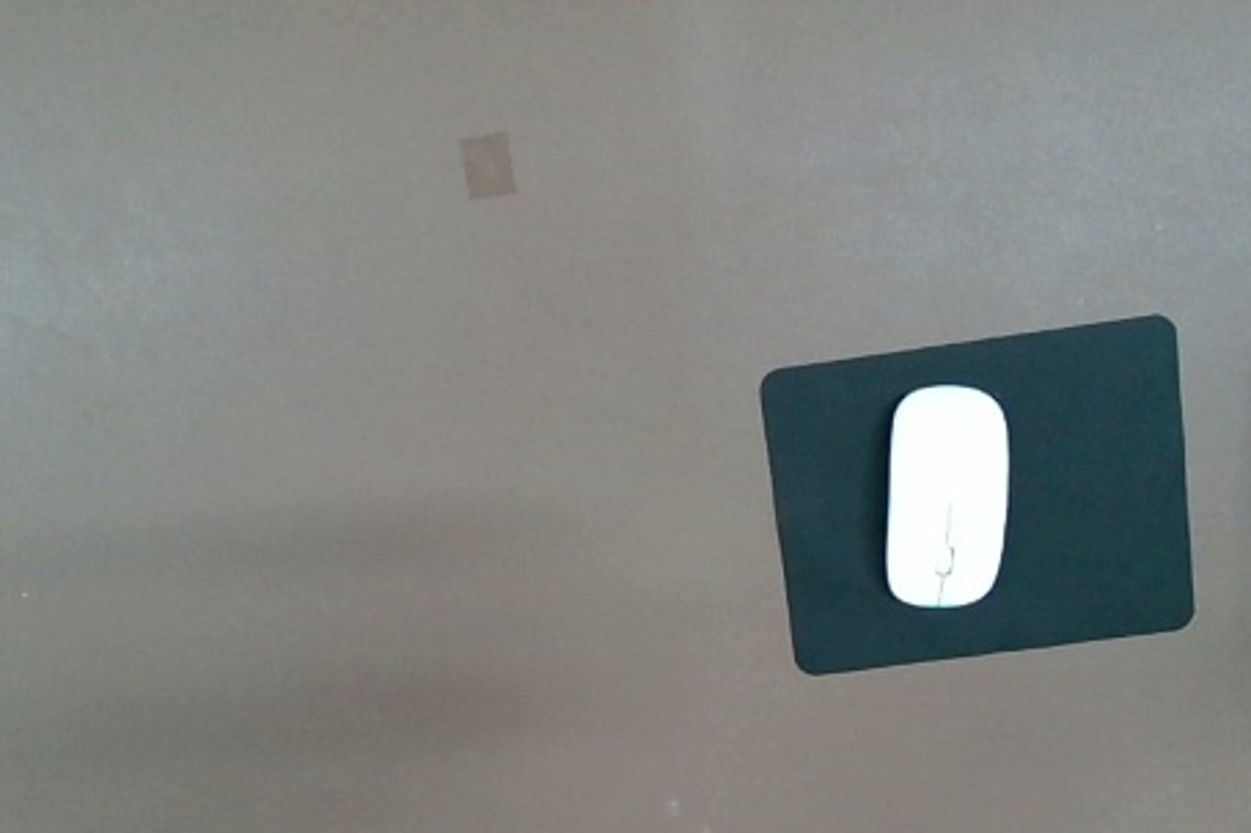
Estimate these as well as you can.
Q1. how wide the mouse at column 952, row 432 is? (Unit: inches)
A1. roughly 2.3in

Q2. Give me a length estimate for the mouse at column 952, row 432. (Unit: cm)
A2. roughly 11.0cm

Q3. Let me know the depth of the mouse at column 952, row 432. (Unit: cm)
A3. roughly 52.0cm

